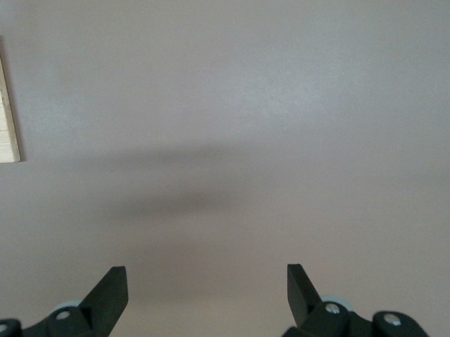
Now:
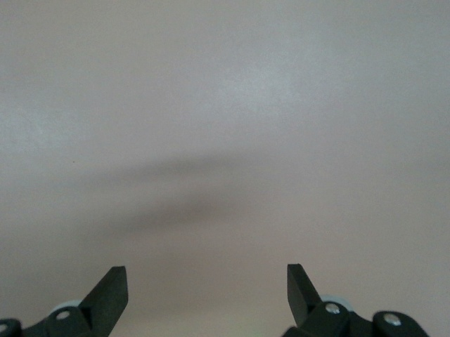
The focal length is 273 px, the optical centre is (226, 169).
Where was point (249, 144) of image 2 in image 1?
[288, 167]
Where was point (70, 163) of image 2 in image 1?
[108, 172]
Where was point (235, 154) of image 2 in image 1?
[273, 175]
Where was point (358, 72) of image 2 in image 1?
[408, 102]
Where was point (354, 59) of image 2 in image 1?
[404, 88]
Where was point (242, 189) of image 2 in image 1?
[277, 211]
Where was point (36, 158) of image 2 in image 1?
[75, 165]
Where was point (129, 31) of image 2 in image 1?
[178, 45]
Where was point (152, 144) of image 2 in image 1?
[191, 159]
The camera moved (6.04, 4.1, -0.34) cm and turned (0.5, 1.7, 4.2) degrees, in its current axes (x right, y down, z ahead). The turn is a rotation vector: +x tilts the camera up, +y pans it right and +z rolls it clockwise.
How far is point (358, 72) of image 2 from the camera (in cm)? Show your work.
Same point in image 1: (408, 102)
Lens distortion: small
With the camera's turn undone = (408, 102) rotated by (-0.5, -1.7, -4.2) degrees = (391, 93)
Parallax in x = 391 - 358 = 33 px
Pixels from centre = 391 - 226 = 165 px
Depth = (focal length · move right - pixels from centre · move ahead) / parallax = (273 · 6.04 - 165 · (-0.34)) / 33 = (1648.92 - (-56.1)) / 33 = 1705.02 / 33 = 51.7 cm
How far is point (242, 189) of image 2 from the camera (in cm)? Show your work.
Same point in image 1: (277, 211)
Lens distortion: small
With the camera's turn undone = (277, 211) rotated by (-0.5, -1.7, -4.2) degrees = (272, 210)
Parallax in x = 272 - 242 = 30 px
Pixels from centre = 272 - 226 = 46 px
Depth = (focal length · move right - pixels from centre · move ahead) / parallax = (273 · 6.04 - 46 · (-0.34)) / 30 = (1648.92 - (-15.64)) / 30 = 1664.56 / 30 = 55.5 cm
